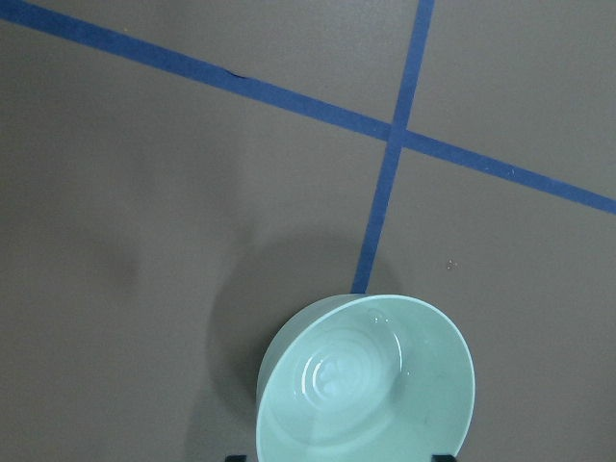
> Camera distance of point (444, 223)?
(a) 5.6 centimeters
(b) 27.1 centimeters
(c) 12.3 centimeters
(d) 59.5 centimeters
b
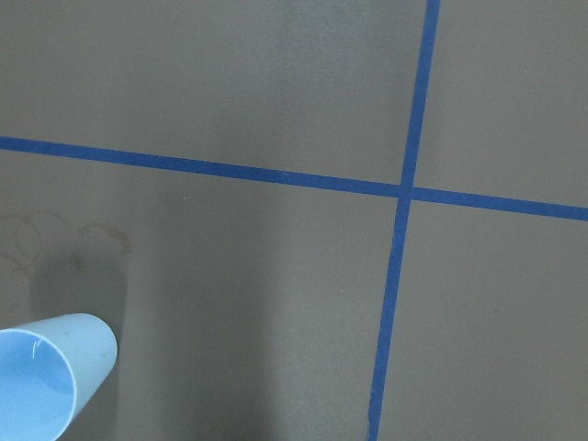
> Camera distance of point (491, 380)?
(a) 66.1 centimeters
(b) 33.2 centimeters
b
